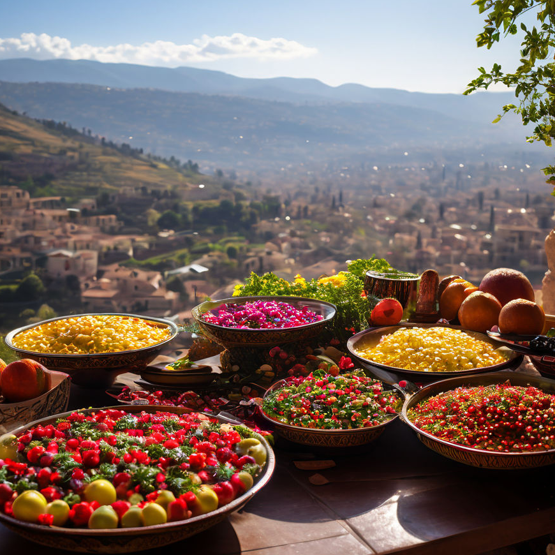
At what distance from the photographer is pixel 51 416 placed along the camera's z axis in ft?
6.35

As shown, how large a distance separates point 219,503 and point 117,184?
39.7 m

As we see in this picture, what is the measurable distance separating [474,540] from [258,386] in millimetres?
1235

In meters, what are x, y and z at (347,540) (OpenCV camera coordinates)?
(0.22, 0.83, 1.68)

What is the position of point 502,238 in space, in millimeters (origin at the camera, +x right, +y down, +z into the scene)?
(11659, -2047, 27011)

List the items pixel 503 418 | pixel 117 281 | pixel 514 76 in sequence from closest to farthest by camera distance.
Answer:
pixel 503 418 < pixel 514 76 < pixel 117 281

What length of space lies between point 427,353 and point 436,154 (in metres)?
27.5

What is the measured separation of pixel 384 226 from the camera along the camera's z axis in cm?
3311

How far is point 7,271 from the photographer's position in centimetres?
3232

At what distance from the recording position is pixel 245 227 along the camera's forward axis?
3507 cm

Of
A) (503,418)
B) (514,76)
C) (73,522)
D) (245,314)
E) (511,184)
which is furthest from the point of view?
(511,184)

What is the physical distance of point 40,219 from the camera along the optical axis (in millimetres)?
35506

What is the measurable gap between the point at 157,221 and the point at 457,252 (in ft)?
64.9

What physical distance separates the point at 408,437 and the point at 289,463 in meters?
0.62

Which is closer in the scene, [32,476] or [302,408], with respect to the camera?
[32,476]

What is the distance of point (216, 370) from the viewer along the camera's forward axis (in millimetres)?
3182

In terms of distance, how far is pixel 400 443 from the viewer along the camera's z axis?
2.40 metres

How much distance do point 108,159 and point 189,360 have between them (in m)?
40.7

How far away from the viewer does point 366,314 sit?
11.7ft

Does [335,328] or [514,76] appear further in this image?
[335,328]

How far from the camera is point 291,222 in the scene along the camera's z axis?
1322 inches

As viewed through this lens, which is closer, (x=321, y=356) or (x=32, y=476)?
(x=32, y=476)

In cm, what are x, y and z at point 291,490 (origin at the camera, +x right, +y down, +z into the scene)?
(5, 80, 199)
